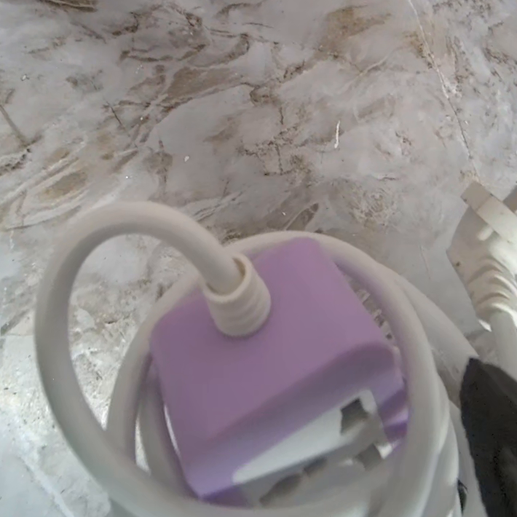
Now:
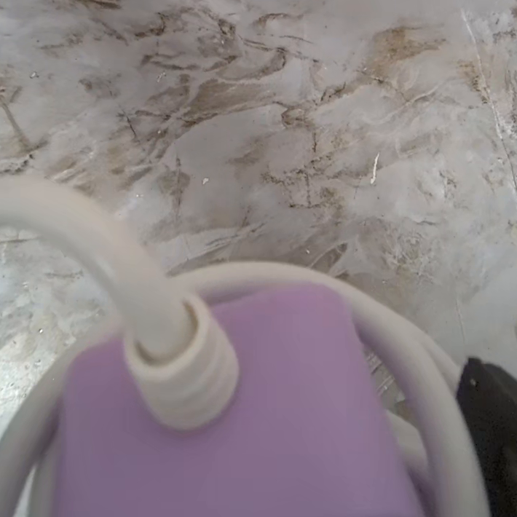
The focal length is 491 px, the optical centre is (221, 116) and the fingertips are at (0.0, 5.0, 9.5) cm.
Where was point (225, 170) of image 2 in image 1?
[203, 148]
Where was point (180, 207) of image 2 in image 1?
[166, 184]
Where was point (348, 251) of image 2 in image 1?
[320, 210]
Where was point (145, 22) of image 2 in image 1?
[120, 21]
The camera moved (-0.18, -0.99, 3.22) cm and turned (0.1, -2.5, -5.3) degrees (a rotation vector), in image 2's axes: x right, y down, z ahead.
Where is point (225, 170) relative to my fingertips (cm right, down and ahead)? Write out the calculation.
Match in image 1: (203, 148)
Lens distortion: small
With the camera's turn undone = (203, 148) rotated by (-0.1, 2.5, 5.3) degrees = (221, 148)
Shift in y = 148 - 170 = -22 px
Pixels from centre = 148 - 116 = 32 px
Depth = (focal length * move down - pixels from centre * move ahead) / shift = (491 * (-0.99) - 32 * 3.22) / (-22) = (-486.09 - 103.04) / (-22) = -589.13 / (-22) = 26.8 cm
Right of the camera = (x - centre x) * depth / focal length = (225 - 221) * 26.8 / 491 = 0.2 cm
Down from the camera = (y - centre y) * depth / focal length = (170 - 116) * 26.8 / 491 = 2.9 cm
From the fingertips = (right, down, depth) - fingertips = (0.2, 2.9, 26.8) - (0.0, 5.0, 9.5) = (0.2, -2.1, 17.3) cm
Would closing now pinch that exact spot? no
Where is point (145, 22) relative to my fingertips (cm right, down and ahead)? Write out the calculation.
Match in image 1: (120, 21)
Lens distortion: small
With the camera's turn undone = (120, 21) rotated by (-0.1, 2.5, 5.3) degrees = (151, 15)
Shift in y = 15 - 22 = -7 px, too small to triangulate
Depth by eye ≈ 26.1 cm
Right of the camera ≈ -4.1 cm
Down from the camera ≈ -4.7 cm
From the fingertips = (right, down, depth) - fingertips = (-4.1, -4.7, 26.1) - (0.0, 5.0, 9.5) = (-4.1, -9.7, 16.6) cm
Would closing now pinch that exact spot? no
